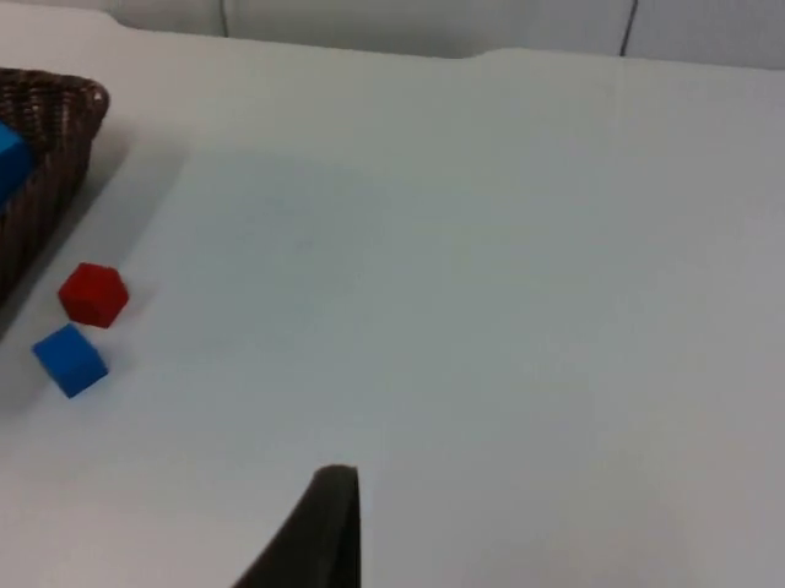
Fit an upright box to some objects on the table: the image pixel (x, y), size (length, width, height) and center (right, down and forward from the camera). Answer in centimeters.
- red cube: [95, 295]; [3.4, 3.0, 2.9]; [-19.9, 0.4, 50.7] cm

